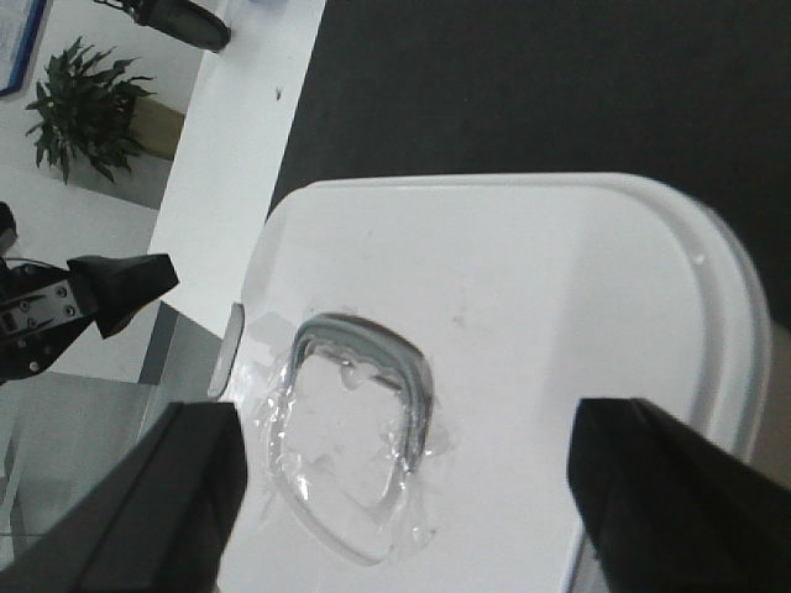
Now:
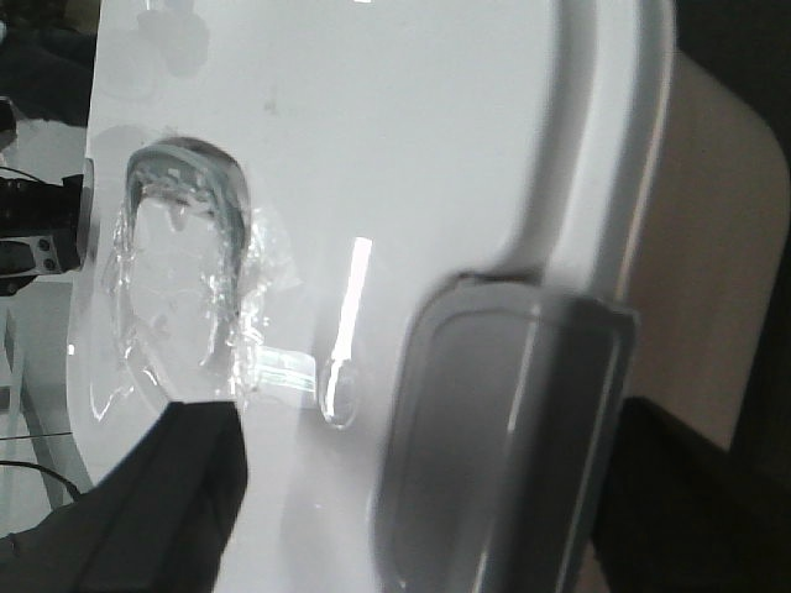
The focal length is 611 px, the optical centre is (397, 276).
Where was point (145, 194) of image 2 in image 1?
[315, 352]
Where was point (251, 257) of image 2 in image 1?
[432, 422]
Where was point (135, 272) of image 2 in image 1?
[294, 413]
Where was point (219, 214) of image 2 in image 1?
[404, 386]
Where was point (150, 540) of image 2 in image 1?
on the gripper
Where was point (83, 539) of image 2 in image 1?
on the gripper
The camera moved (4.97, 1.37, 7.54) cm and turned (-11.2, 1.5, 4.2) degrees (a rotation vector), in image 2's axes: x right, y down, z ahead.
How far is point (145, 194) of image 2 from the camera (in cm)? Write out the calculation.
In image 1: (315, 352)
Lens distortion: small
With the camera's turn undone = (315, 352) rotated by (11.2, -1.5, -4.2) degrees = (301, 239)
Parallax in x = 301 − 145 = 156 px
Pixels from centre = 301 − 397 = -96 px
Depth = (focal length × move right − pixels from centre × move ahead) / parallax = (611 × 4.97 − (-96) × 7.54) / 156 = (3036.67 − (-723.84)) / 156 = 3760.51 / 156 = 24.1 cm
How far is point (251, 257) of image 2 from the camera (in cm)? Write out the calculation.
In image 1: (432, 422)
Lens distortion: small
With the camera's turn undone = (432, 422) rotated by (11.2, -1.5, -4.2) degrees = (421, 298)
Parallax in x = 421 − 251 = 170 px
Pixels from centre = 421 − 397 = 24 px
Depth = (focal length × move right − pixels from centre × move ahead) / parallax = (611 × 4.97 − 24 × 7.54) / 170 = (3036.67 − 180.96) / 170 = 2855.71 / 170 = 16.8 cm
